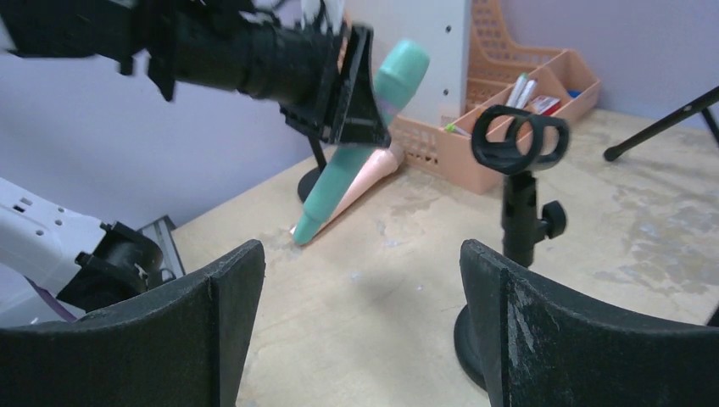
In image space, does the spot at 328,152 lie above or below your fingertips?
The spot at 328,152 appears above the fingertips in the shot.
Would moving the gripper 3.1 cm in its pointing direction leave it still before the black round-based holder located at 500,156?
yep
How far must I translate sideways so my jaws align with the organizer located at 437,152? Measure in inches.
Close to 4 in right.
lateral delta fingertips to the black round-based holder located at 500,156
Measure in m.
About 0.08 m right.
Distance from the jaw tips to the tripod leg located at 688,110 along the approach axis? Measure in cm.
23 cm.
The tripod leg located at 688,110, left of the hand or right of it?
From what I can see, right.
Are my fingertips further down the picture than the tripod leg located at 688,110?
Yep.
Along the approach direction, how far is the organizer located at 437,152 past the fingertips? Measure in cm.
Estimated 33 cm.
